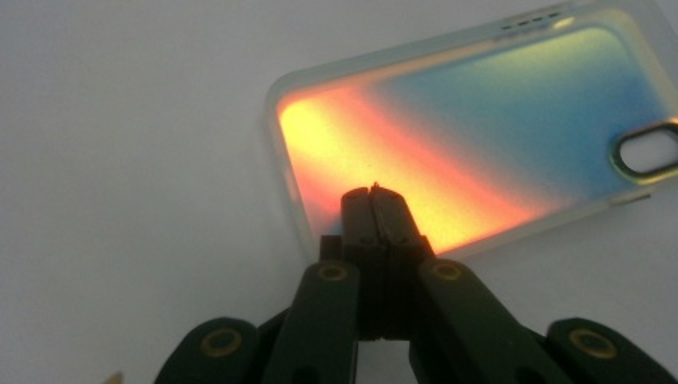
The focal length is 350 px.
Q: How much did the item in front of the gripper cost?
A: Can't tell from the photo.
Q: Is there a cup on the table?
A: No, there isn't one.
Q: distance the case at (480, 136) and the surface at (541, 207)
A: 3.9 centimetres
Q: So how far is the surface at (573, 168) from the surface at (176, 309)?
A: 17.3 centimetres
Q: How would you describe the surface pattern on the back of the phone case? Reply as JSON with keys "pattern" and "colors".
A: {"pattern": "blurred gradient", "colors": ["yellow", "orange", "pink", "blue"]}
